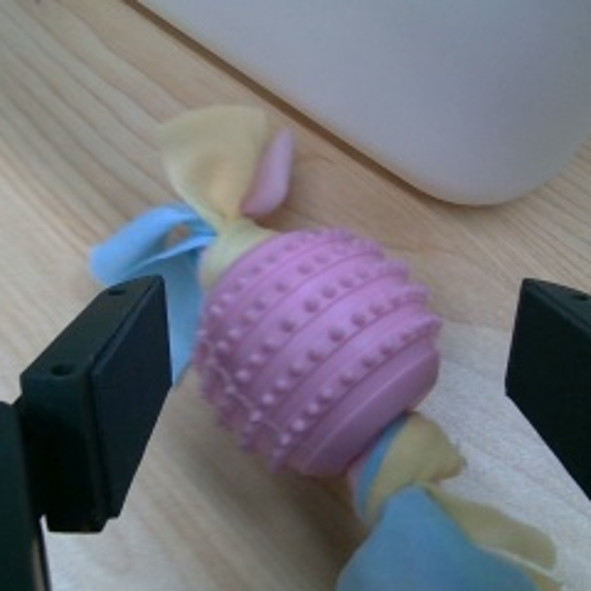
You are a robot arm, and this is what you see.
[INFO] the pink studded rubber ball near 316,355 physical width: 4 centimetres
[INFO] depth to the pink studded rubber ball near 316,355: 10 centimetres
